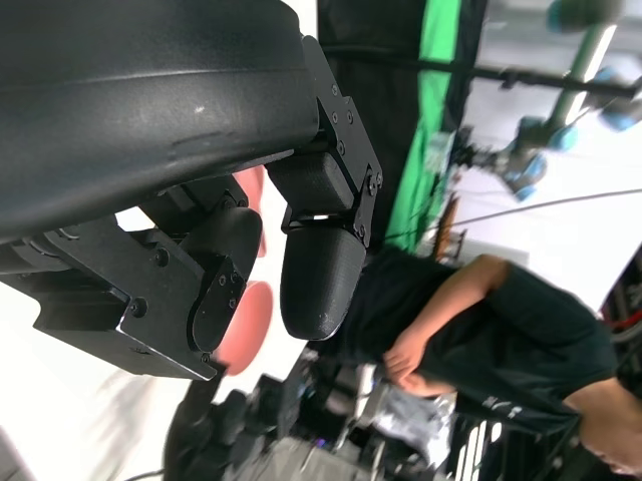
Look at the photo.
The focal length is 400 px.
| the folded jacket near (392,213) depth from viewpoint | can't see any folded jacket |
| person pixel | (482,341) |
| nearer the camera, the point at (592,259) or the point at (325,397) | the point at (592,259) |
